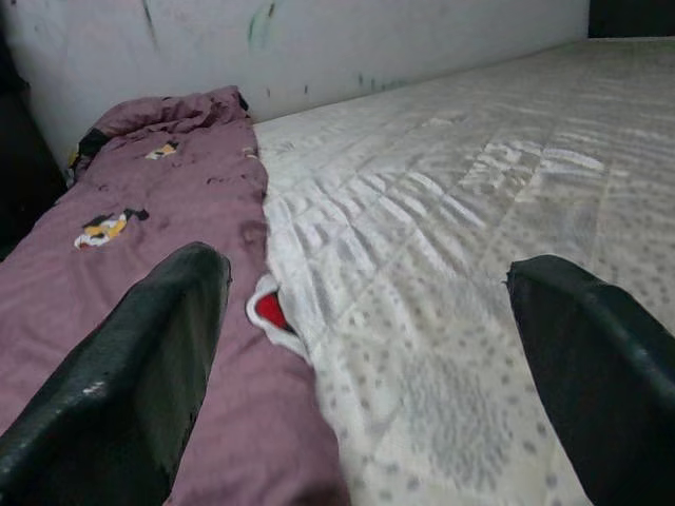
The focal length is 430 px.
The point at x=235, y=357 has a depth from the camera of 343mm.
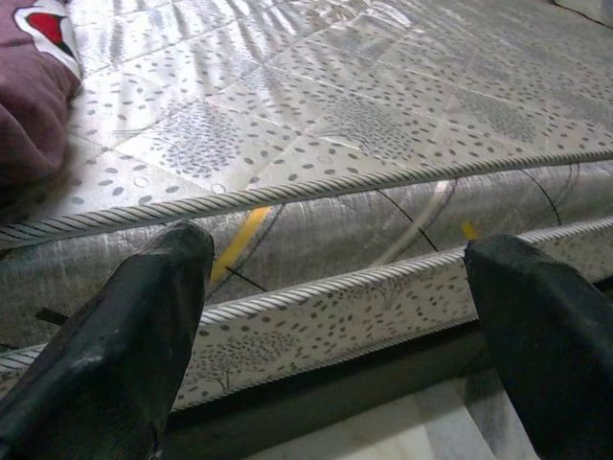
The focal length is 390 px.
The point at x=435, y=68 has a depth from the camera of 487mm.
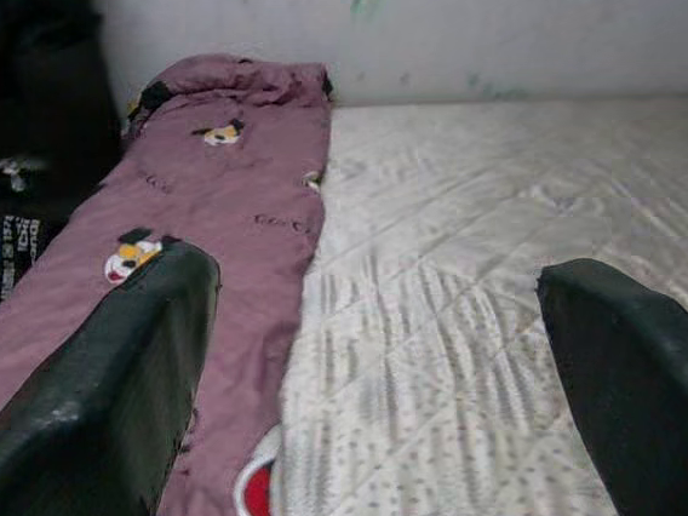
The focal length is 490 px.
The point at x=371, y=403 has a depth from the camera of 547mm.
